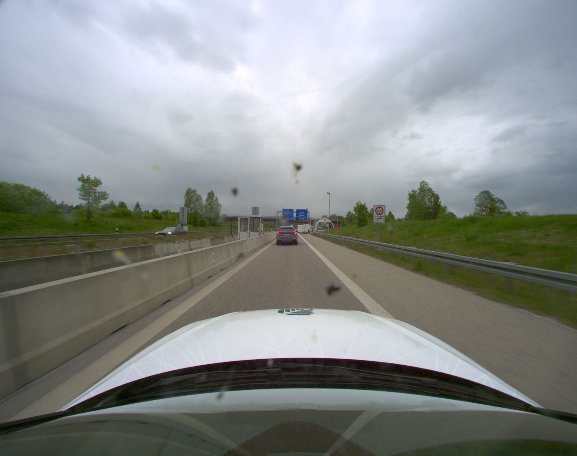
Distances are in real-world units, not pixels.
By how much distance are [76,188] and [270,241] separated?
93.8 ft

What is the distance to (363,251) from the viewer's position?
1370 centimetres

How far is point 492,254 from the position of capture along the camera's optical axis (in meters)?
9.45

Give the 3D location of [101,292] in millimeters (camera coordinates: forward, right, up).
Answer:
(3082, -2729, -932)

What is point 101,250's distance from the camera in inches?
293

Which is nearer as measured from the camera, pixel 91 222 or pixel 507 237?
pixel 507 237

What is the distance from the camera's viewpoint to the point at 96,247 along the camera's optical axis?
773 cm

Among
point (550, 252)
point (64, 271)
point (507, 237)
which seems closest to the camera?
point (64, 271)

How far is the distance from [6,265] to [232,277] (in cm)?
507

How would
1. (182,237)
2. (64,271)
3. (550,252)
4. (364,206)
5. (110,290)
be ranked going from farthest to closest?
(364,206) → (182,237) → (550,252) → (64,271) → (110,290)

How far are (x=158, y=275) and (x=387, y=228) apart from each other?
92.6ft

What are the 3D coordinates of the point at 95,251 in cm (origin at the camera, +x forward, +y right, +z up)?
(720, -658, -82)

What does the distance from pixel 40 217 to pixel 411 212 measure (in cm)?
5584

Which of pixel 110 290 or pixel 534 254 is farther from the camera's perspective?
pixel 534 254

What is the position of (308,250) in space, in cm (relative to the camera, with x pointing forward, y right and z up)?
(1498, 112, -162)

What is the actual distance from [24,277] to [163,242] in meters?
6.35

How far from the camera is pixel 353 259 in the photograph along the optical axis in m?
10.1

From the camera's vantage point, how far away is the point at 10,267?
4.97m

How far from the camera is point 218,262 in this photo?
7.82 metres

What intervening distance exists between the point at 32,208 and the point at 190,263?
39.1 meters

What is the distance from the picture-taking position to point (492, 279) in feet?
17.8

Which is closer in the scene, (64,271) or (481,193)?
(64,271)

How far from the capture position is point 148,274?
13.4ft
